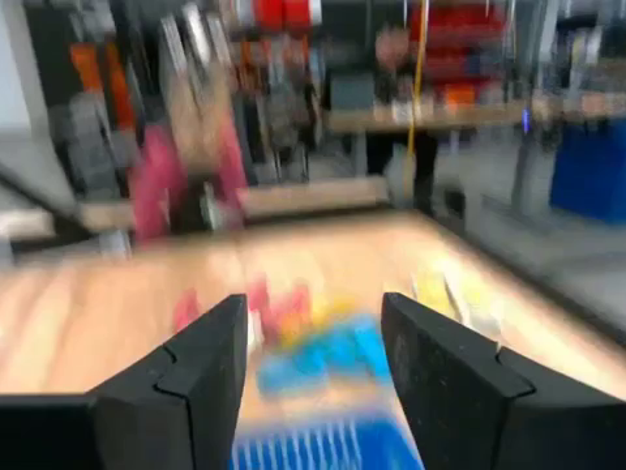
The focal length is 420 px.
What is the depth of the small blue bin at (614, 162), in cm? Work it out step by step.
Actual size ≈ 67.2 cm
Edge pixels: (605, 222), (625, 120)
Apparent size = √((625 - 605)² + (222 - 120)²) = 104 px
Distance from the camera = focal length · actual size / apparent size = 420 · 67.2 / 104 = 271.4 cm
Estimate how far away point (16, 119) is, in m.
4.562
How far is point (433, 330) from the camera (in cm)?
8.1
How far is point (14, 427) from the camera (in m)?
0.035
